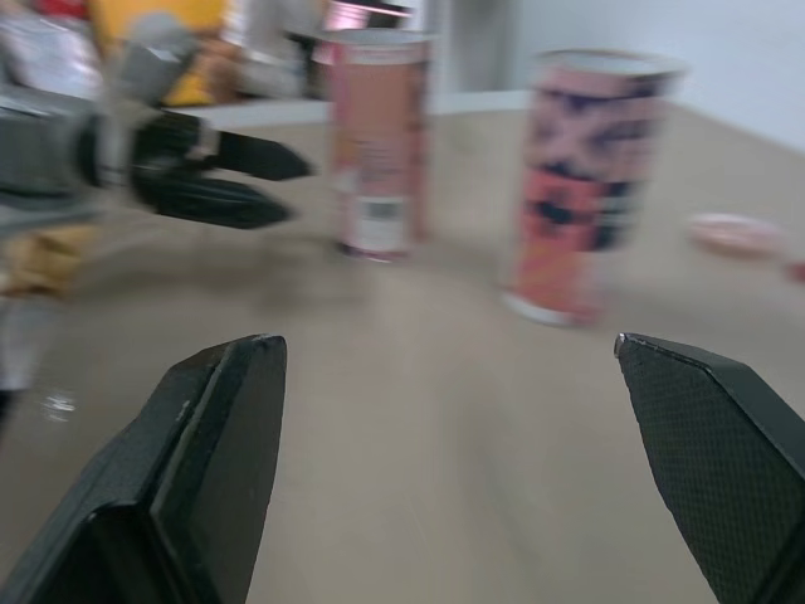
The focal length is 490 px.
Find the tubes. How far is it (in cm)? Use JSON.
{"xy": [586, 175], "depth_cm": 26.5}
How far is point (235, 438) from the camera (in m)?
0.067
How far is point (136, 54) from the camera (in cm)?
28.2
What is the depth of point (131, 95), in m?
0.296
